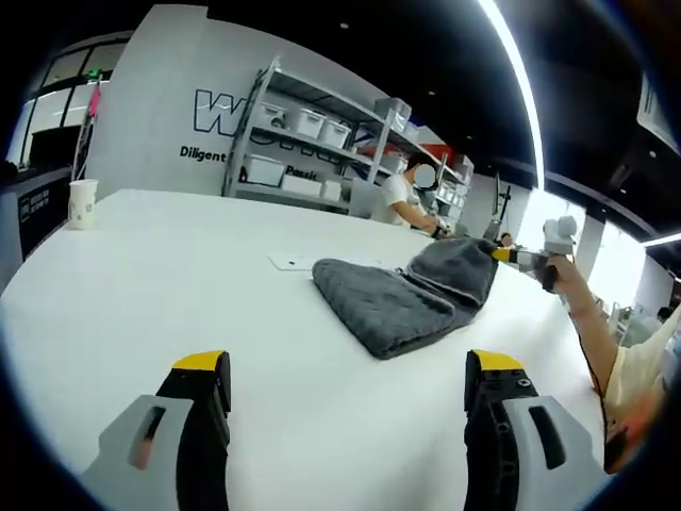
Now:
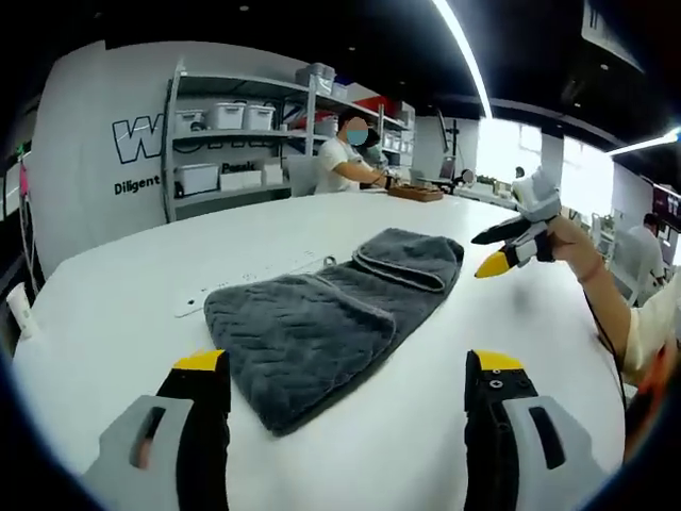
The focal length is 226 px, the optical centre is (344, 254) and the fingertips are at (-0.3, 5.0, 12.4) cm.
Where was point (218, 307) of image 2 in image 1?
[332, 268]
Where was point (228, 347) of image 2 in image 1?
[341, 297]
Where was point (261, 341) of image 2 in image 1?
[368, 296]
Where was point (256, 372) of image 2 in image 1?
[369, 314]
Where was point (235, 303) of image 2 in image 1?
[343, 270]
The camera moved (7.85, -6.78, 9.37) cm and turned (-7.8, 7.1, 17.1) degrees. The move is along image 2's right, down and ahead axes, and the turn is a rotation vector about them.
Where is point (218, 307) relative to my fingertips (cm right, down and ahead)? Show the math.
Same point in image 1: (332, 268)
Lens distortion: too large to triangulate
Estimated depth ~ 20.8 cm
Right of the camera ~ -13.4 cm
Down from the camera ~ 5.5 cm
From the fingertips = (right, down, depth) - fingertips = (-13.4, 5.5, 20.8) - (-0.3, 5.0, 12.4) = (-13.1, 0.5, 8.4) cm
Between the fingers? no
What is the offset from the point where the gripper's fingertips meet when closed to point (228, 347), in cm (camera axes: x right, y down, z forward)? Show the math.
Same point in image 1: (341, 297)
Lens distortion: too large to triangulate
Estimated depth ~ 17.0 cm
Right of the camera ~ -10.4 cm
Down from the camera ~ 8.3 cm
From the fingertips = (right, down, depth) - fingertips = (-10.4, 8.3, 17.0) - (-0.3, 5.0, 12.4) = (-10.1, 3.3, 4.6) cm
Between the fingers? no
